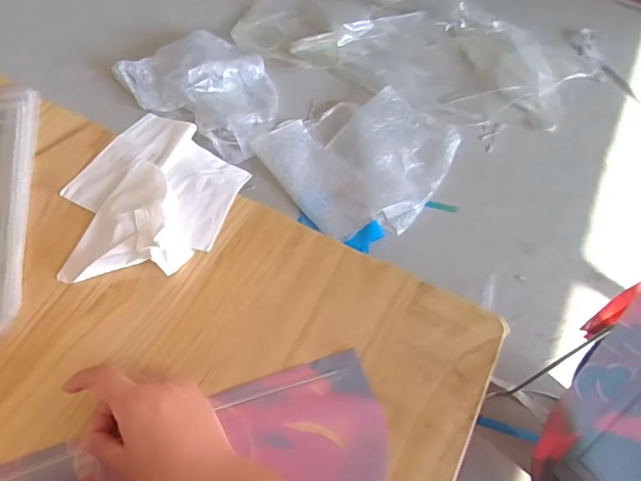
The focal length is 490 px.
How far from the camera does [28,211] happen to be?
0.536m

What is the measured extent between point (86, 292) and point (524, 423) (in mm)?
829

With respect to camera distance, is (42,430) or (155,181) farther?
(155,181)

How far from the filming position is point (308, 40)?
53.72 inches

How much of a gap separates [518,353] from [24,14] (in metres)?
1.675

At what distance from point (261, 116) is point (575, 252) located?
2.601 feet

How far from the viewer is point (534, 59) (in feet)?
4.019

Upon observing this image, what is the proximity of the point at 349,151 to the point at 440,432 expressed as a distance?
0.831m

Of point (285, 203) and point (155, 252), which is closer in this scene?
point (155, 252)

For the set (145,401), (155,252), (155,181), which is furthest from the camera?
(155,181)

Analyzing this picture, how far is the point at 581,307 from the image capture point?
3.327 feet

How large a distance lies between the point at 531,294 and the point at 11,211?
94.4 cm

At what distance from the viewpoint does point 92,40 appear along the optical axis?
1503mm

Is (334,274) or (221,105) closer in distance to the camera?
(334,274)

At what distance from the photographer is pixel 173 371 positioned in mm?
458

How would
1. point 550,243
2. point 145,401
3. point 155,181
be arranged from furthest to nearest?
point 550,243, point 155,181, point 145,401

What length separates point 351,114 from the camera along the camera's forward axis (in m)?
1.274

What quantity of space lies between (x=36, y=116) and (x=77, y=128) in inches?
1.98

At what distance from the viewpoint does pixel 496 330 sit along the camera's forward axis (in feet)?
1.612

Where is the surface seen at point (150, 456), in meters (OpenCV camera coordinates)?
(-0.124, 0.157, 0.359)

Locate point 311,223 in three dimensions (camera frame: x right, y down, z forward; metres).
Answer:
(-0.021, -0.039, 1.138)

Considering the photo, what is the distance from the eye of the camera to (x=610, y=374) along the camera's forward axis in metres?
0.555

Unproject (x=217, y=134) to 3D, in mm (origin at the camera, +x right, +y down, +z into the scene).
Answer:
(-255, -264, 1225)
